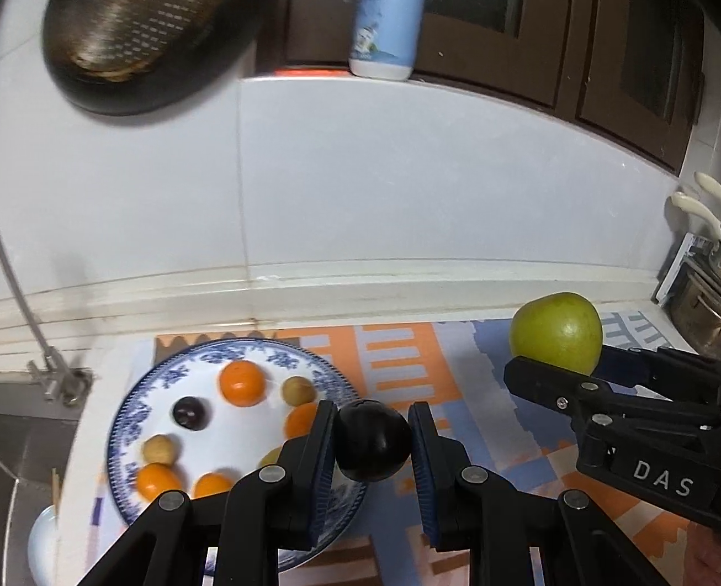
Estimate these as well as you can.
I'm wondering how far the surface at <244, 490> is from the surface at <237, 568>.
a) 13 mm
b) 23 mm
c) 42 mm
b)
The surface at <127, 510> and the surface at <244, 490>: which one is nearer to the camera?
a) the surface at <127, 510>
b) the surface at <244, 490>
b)
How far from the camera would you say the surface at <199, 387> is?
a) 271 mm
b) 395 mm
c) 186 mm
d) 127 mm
a)
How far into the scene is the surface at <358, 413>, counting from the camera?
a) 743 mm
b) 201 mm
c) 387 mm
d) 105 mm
d)
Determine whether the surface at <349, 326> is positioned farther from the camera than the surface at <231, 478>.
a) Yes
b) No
a)
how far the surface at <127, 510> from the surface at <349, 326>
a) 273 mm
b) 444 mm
a)
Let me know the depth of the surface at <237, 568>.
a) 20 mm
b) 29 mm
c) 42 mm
c)
